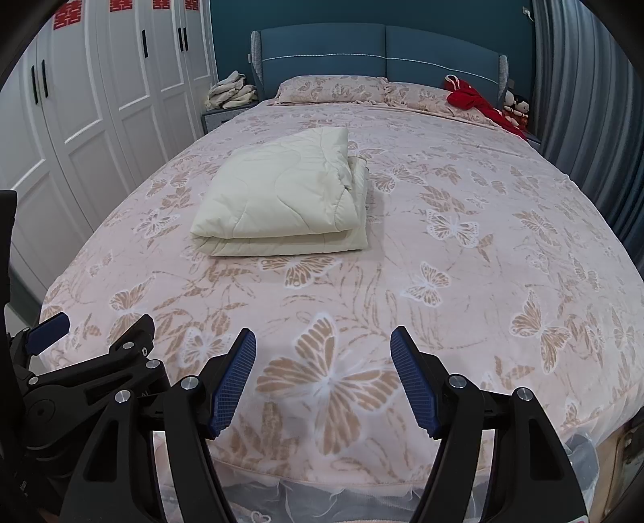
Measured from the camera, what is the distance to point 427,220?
16.62 inches

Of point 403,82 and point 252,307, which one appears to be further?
point 403,82

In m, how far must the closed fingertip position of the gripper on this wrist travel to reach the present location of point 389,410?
0.148

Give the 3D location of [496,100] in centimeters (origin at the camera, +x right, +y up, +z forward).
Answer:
(134.2, 131.2, 123.6)

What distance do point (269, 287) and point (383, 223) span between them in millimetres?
223

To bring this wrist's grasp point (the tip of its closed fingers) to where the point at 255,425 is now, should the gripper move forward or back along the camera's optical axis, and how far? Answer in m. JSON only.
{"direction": "forward", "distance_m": 0.080}

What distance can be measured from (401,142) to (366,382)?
0.751 meters

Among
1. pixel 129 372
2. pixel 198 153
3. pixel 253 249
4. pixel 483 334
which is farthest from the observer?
pixel 198 153

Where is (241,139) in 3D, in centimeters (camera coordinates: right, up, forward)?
(-30.0, 47.9, 79.4)

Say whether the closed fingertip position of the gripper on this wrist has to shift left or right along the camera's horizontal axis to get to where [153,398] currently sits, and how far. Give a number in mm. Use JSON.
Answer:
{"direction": "left", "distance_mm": 66}

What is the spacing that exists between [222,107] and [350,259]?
1.920m

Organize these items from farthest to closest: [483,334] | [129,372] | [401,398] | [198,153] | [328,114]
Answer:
[328,114]
[198,153]
[483,334]
[401,398]
[129,372]

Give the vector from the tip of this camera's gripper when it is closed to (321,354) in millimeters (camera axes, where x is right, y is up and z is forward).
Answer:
(-3, -55, 132)

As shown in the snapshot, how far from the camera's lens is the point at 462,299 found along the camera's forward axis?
30.1 cm

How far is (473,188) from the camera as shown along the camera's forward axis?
1.694ft

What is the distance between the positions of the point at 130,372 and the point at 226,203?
284 mm

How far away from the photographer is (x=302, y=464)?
7.29 inches

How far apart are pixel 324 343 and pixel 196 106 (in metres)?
2.068

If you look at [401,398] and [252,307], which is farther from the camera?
[252,307]

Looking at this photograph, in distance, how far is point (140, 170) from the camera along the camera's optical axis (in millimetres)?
1100

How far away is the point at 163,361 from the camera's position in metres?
0.246

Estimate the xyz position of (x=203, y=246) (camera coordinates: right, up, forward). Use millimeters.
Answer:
(-179, 36, 341)

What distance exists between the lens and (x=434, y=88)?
1165mm

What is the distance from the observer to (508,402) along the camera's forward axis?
0.064m

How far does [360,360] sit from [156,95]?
181.1 cm

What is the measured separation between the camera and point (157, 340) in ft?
0.865

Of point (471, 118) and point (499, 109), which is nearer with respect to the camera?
point (471, 118)
